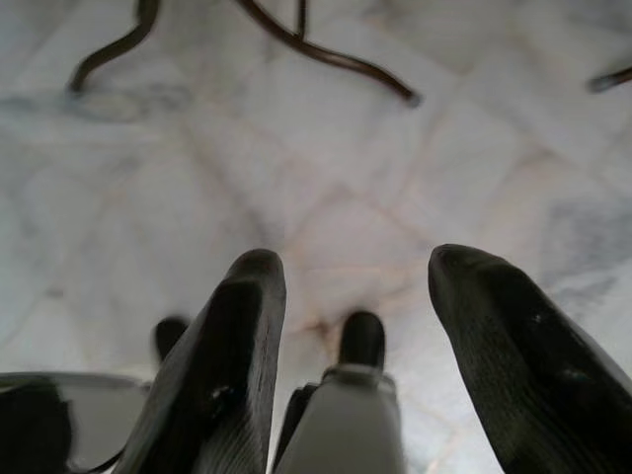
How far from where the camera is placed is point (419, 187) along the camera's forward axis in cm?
69.2

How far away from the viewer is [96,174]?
80.1 cm

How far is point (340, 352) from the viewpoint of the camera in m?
0.626

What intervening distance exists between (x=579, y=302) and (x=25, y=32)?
1190mm

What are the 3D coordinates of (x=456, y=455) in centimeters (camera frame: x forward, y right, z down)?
(60.7, 21.7, 34.3)

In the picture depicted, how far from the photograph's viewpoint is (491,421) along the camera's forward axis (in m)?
0.072

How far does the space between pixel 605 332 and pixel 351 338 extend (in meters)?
0.404

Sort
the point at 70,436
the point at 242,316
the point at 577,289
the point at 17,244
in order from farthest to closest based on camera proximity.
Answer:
the point at 17,244
the point at 577,289
the point at 70,436
the point at 242,316

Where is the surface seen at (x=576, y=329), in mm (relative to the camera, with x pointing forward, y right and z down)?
(64, 42, 16)

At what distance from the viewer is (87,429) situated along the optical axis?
1.016 ft

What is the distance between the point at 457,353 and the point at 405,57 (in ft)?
2.673

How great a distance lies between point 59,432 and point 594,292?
2.385 feet

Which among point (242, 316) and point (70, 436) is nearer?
point (242, 316)

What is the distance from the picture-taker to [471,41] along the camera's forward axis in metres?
0.829

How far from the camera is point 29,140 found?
0.826 metres

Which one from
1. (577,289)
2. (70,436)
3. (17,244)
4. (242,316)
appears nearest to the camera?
(242,316)

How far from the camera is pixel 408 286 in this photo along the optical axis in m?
0.658

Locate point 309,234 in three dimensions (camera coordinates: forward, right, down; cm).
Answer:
(68.5, -1.0, 0.4)

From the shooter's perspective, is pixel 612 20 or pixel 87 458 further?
pixel 612 20

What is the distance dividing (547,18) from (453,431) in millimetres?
857

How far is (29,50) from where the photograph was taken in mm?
842

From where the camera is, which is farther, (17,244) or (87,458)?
(17,244)

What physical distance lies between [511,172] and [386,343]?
14.67 inches
